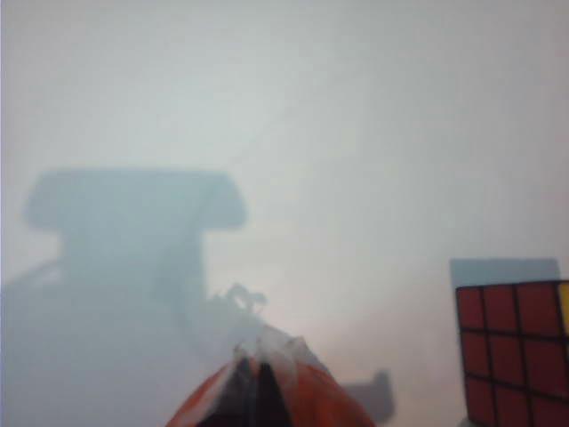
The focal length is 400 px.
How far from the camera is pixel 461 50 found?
213 mm

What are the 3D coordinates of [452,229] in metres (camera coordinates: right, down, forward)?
(0.075, 0.007, 0.191)

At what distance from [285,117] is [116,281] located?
3.96 inches

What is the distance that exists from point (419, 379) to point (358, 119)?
0.12 metres

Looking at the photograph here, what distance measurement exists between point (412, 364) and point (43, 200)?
0.543ft

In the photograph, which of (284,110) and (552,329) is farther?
(284,110)

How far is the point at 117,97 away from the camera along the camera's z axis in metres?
0.17

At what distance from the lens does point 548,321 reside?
13.4 cm

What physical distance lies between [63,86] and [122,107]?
0.97 inches

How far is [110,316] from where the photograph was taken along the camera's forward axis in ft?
0.51

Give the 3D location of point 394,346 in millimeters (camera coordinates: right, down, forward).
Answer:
(44, 57, 174)

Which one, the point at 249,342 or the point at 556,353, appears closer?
the point at 556,353

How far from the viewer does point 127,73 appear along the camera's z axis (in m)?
0.18

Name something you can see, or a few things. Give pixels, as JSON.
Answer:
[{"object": "wrinkled orange-red fruit", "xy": [316, 401]}]

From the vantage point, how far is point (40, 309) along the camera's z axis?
5.96 inches

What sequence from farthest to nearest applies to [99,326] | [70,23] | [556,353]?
[70,23], [99,326], [556,353]

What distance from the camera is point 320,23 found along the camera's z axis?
7.86 inches

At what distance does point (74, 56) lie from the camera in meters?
0.17
